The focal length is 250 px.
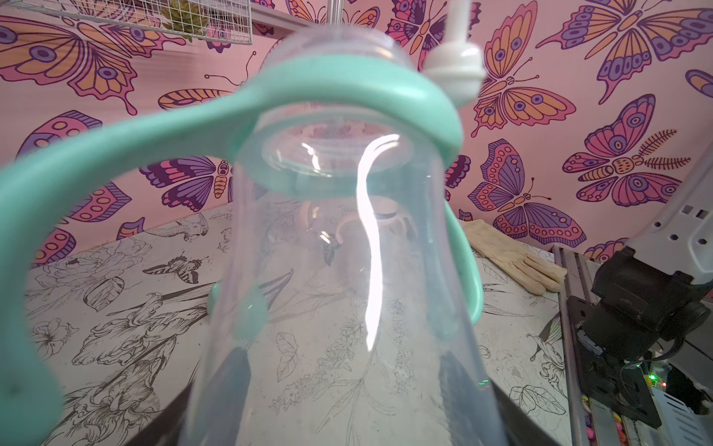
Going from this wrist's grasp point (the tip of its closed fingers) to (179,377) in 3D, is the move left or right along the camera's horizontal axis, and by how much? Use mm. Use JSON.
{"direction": "left", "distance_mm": 186}

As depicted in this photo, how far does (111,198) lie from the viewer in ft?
1.551

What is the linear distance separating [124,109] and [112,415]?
0.451 meters

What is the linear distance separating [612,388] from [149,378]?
1.836ft

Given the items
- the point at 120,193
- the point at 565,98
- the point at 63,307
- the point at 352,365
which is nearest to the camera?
the point at 352,365

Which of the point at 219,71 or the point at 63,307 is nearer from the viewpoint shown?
the point at 63,307

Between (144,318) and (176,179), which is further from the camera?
(176,179)

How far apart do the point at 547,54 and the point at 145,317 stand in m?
0.848

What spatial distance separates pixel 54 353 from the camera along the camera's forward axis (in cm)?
28.8

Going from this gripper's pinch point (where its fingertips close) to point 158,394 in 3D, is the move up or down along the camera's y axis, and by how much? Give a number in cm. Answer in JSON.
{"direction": "down", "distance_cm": 12.5}

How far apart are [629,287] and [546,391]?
16.1cm

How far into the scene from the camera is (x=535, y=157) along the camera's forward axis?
0.588 metres

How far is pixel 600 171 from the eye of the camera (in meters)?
0.531

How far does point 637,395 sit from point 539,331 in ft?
0.354

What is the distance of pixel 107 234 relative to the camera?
1.583 ft

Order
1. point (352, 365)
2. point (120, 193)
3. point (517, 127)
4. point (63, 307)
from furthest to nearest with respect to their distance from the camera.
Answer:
point (517, 127), point (120, 193), point (63, 307), point (352, 365)

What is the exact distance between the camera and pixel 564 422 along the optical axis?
287mm

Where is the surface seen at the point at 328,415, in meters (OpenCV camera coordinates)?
(-0.004, 0.046, 0.062)

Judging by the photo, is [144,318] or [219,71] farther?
[219,71]

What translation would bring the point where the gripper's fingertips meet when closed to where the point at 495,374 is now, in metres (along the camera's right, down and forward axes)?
(0.198, 0.140, 0.232)

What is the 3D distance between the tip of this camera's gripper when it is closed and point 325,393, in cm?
2.7

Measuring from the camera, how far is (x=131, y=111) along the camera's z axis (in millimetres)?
457

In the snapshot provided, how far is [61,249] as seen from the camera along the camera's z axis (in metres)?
0.437

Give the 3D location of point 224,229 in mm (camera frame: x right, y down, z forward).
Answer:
(-257, 21, 539)

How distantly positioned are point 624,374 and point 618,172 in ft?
1.279

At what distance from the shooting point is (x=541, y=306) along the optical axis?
0.441 m

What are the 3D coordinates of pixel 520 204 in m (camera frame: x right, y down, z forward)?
(0.449, -0.034, 0.638)
